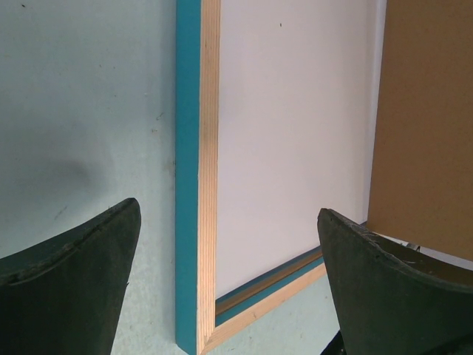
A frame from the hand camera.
(1) left shift needed to align gripper with the brown backing board seen at <463, 126>? Answer yes or no.
Solution: no
(2) From the tips of the fingers, how far forward along the approach axis is the brown backing board seen at <463, 126> in inches? Use a full sentence.
Solution: The forward offset of the brown backing board seen at <463, 126> from the gripper's fingertips along the tool axis is 6.9 in.
